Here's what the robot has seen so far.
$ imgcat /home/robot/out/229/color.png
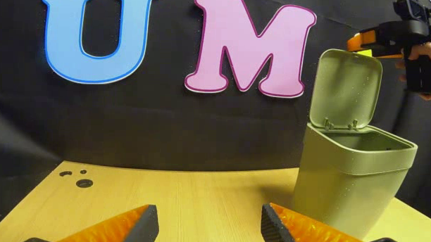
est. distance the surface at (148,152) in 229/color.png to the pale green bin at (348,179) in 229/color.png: 0.526 m
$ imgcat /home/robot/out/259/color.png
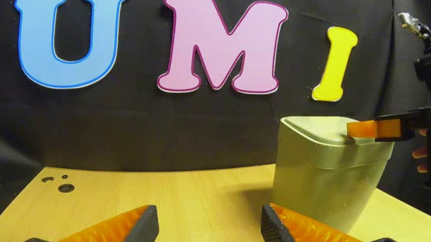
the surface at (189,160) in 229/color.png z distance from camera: 0.669 m
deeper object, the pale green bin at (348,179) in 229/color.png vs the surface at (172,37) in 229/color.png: The surface at (172,37) in 229/color.png
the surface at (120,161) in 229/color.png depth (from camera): 0.634 m
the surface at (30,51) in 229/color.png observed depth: 0.428 m
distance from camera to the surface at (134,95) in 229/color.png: 0.556 m
